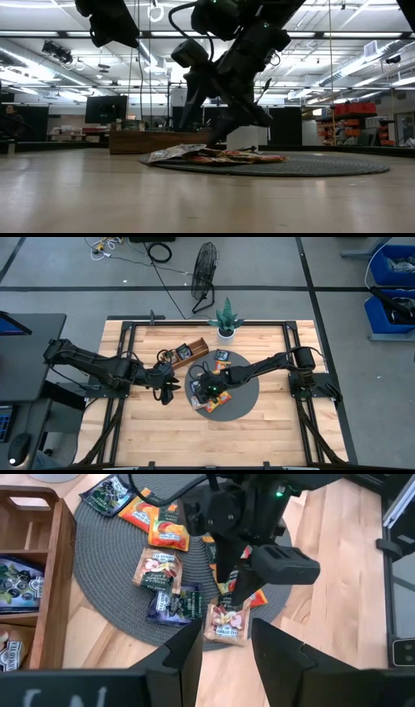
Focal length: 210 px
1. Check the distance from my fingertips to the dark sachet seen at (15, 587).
25.4 cm
